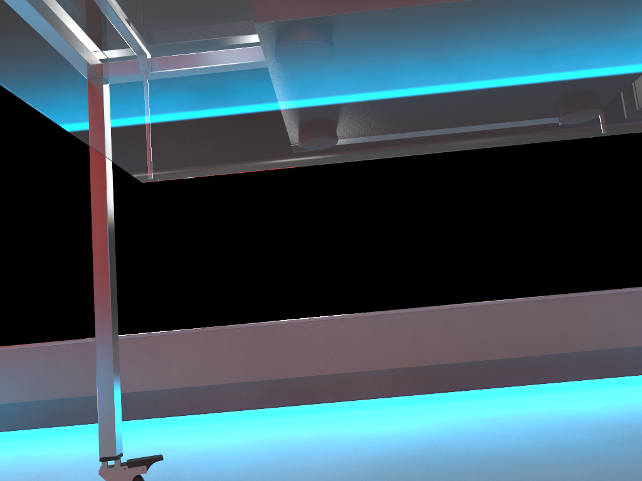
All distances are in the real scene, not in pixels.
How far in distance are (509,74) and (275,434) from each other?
94 centimetres

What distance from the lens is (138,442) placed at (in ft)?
4.26

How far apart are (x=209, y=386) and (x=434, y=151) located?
114cm

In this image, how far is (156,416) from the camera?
168cm

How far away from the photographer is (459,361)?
1466 millimetres

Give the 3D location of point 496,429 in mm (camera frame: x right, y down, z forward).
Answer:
(342, 369, 1085)

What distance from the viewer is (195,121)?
635mm

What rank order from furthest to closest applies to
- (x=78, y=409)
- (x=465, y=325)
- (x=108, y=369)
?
(x=78, y=409) > (x=465, y=325) > (x=108, y=369)

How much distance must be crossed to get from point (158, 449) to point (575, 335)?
1.07m

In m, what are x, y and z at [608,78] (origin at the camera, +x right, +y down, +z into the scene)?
(0.32, -0.18, 0.62)

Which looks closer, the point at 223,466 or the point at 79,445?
the point at 223,466

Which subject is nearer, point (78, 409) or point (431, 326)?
point (431, 326)

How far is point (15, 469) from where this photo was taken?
113 centimetres

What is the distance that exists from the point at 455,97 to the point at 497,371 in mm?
1216

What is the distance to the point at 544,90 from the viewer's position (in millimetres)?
638

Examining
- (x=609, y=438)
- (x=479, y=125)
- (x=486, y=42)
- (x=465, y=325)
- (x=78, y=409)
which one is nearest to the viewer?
(x=486, y=42)

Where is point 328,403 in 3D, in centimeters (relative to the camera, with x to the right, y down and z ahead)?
(2, 48, 164)

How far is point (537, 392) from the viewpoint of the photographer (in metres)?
1.49

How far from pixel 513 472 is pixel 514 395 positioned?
2.38 ft

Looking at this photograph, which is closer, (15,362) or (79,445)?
(79,445)

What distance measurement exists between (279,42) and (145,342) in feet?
3.97

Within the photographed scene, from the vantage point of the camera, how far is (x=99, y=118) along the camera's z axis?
0.60 meters

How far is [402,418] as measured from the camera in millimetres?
1290
